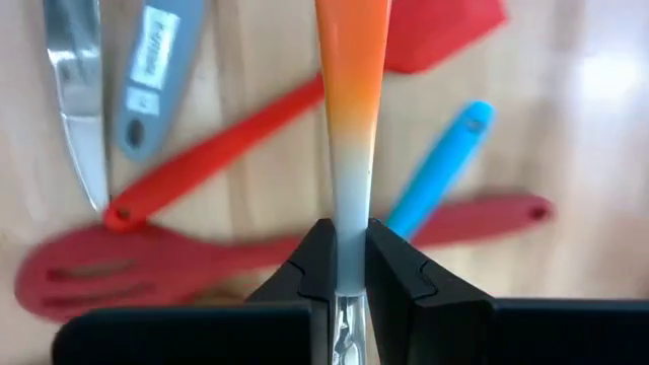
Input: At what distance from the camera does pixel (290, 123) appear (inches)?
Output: Pixel (290, 123) is at a depth of 6.1 in.
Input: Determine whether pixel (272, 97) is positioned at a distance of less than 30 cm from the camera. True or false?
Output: True
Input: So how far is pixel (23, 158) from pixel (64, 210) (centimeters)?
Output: The 3D distance between pixel (23, 158) and pixel (64, 210) comes to 2.7 cm.
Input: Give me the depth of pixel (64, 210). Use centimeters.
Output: Relative to the camera, pixel (64, 210) sits at a depth of 14.8 cm.
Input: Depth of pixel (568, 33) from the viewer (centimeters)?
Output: The camera is separated from pixel (568, 33) by 16.7 cm.
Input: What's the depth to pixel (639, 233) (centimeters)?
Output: Pixel (639, 233) is at a depth of 21.0 cm.
